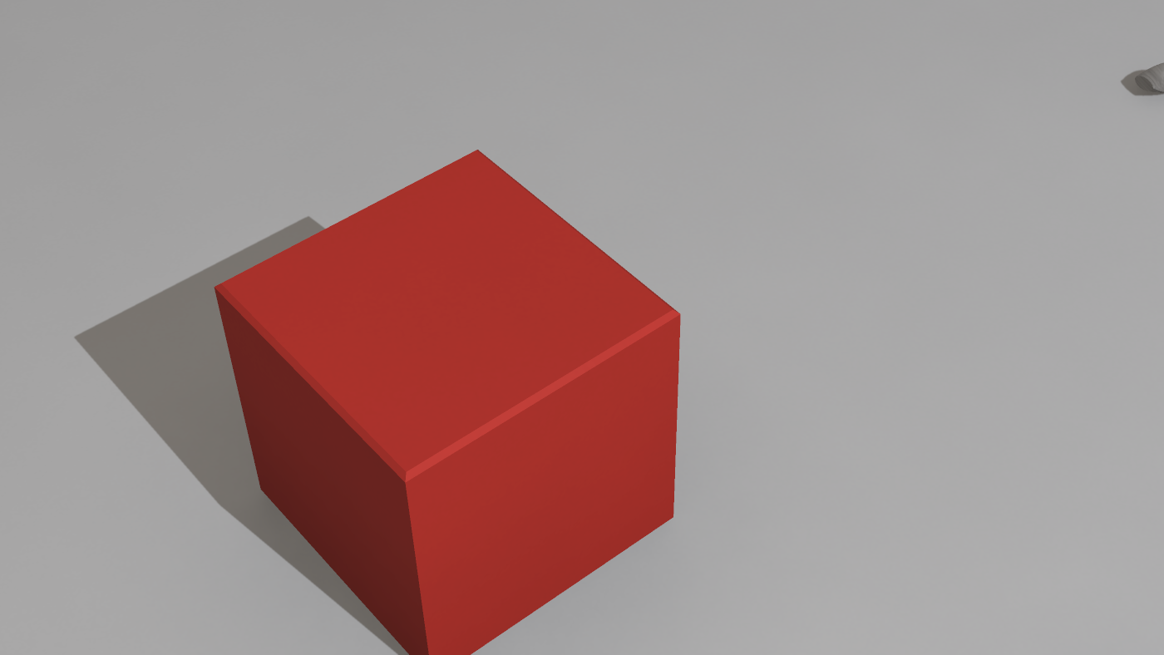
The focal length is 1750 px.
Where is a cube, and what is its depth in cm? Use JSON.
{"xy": [457, 402], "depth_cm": 25.4}
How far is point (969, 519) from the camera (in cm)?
30.3
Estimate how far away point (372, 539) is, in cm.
27.1
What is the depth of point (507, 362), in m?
0.260
